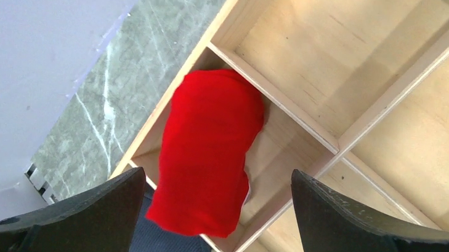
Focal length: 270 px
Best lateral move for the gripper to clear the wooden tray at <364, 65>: left.
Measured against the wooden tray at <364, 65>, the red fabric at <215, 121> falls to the left in the image.
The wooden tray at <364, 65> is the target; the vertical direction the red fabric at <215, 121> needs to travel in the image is up.
